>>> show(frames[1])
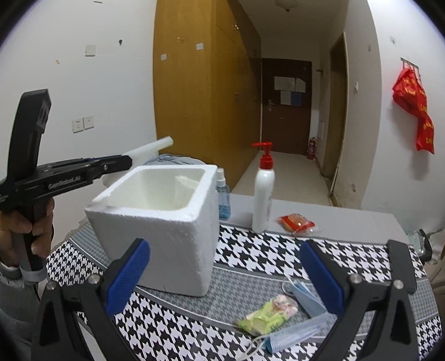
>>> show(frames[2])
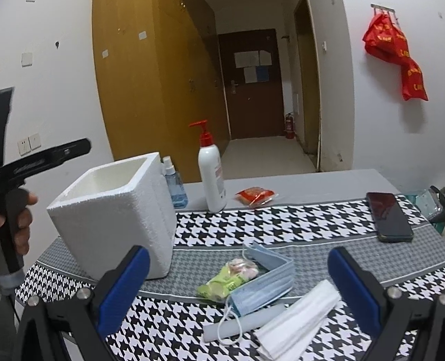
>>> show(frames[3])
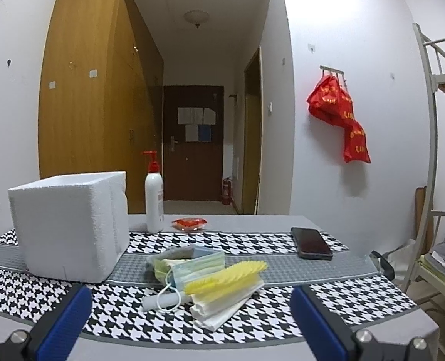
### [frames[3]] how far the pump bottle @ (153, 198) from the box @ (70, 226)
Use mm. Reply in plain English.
~257 millimetres

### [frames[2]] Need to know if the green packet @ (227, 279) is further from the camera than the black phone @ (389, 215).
No

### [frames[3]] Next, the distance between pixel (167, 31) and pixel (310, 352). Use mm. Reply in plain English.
Approximately 3454 millimetres.

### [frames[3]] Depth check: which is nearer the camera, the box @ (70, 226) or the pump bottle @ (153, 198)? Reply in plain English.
The box.

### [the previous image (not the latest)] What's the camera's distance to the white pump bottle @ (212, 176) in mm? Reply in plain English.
That's 440 millimetres.

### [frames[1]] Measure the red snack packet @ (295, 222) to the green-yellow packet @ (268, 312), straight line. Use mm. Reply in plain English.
The distance is about 235 millimetres.

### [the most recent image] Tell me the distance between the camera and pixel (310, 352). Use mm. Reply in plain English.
Pixel (310, 352) sits about 202 millimetres away.

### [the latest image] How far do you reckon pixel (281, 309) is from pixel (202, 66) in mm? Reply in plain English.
About 4256 millimetres.

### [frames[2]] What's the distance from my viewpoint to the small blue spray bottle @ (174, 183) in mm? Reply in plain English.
Maybe 501 millimetres.

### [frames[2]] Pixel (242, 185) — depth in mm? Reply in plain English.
Maybe 575 millimetres.

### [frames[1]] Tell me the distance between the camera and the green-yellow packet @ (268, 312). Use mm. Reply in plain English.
Somewhere near 198 millimetres.

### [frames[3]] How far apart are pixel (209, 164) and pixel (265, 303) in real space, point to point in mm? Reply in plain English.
Estimated: 3872 millimetres.

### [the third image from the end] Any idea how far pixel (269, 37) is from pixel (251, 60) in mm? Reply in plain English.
Approximately 1341 millimetres.

